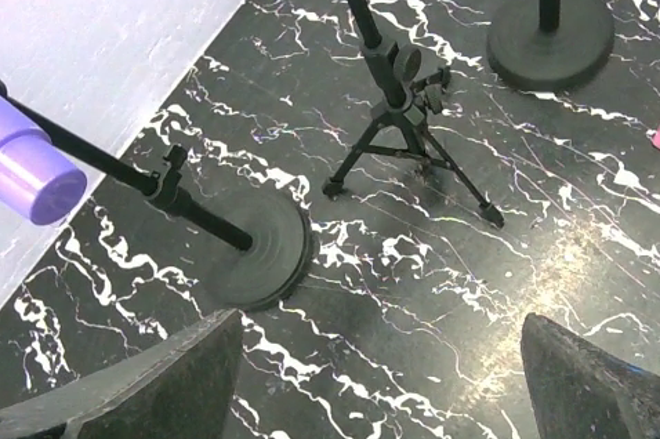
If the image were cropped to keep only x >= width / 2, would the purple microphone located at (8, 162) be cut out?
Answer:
yes
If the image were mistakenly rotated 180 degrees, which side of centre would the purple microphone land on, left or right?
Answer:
right
